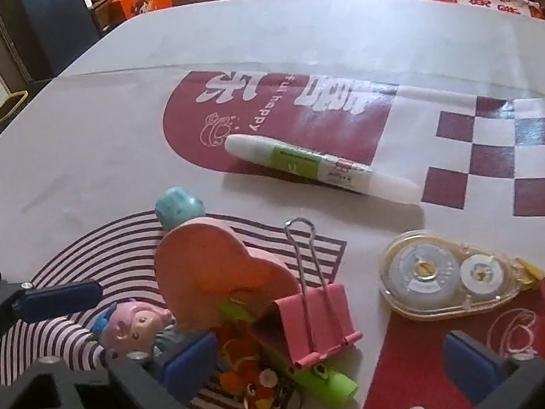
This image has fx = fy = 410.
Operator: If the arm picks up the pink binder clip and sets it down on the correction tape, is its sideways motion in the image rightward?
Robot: Yes
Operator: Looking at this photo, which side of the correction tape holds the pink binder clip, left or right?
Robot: Left
